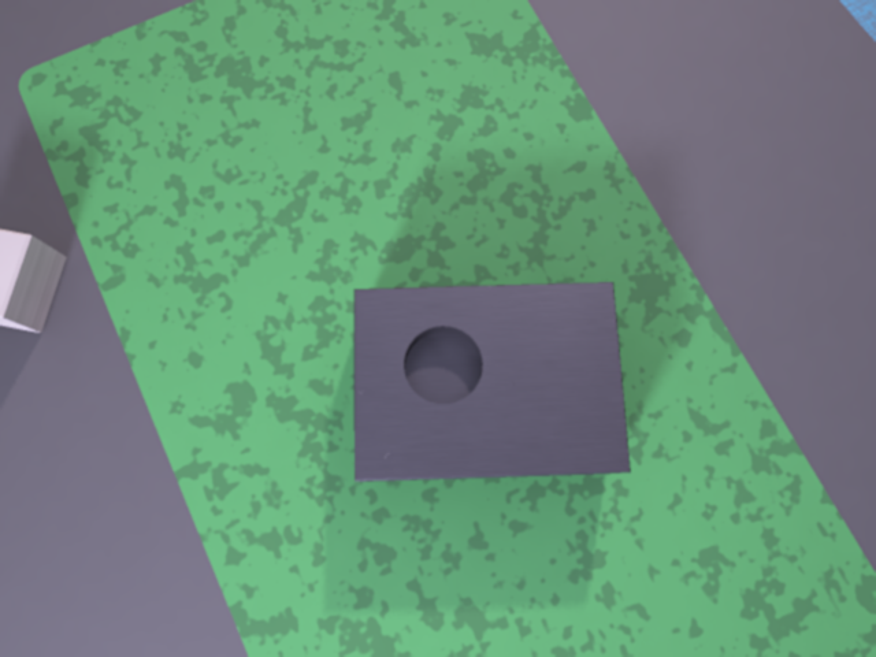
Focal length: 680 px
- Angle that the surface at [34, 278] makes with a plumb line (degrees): 0
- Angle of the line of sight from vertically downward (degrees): 13
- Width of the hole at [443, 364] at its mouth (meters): 0.029
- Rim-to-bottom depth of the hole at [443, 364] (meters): 0.010
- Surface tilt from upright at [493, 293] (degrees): 89
